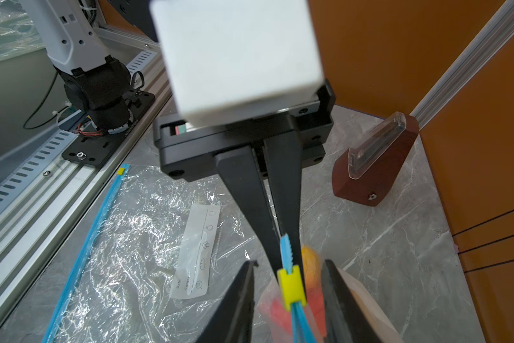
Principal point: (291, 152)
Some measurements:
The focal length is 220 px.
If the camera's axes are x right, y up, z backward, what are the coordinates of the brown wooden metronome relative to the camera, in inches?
[5.9, -1.5, -16.4]
